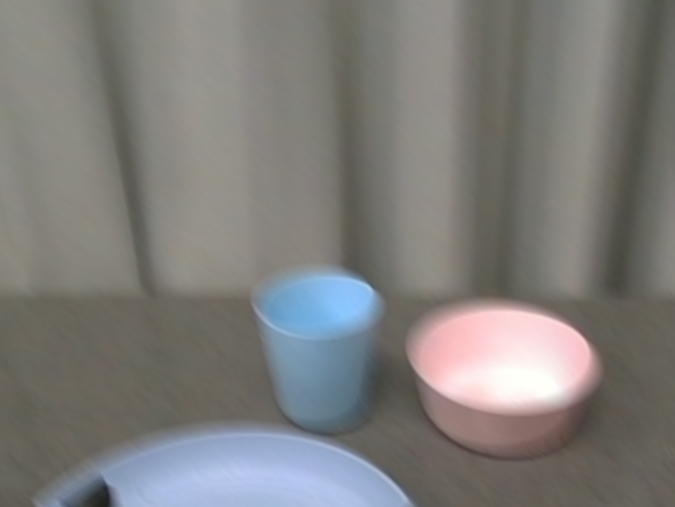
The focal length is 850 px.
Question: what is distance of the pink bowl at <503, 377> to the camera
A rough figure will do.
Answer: 589 mm.

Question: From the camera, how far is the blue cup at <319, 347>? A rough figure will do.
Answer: 513 mm.

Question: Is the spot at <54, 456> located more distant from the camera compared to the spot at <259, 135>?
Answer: Nope.

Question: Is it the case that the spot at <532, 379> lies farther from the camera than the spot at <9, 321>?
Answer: Nope.

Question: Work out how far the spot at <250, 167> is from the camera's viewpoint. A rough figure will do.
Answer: 660 mm.

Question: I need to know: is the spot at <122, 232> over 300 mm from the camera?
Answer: Yep.

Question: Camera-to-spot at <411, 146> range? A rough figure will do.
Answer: 662 mm.

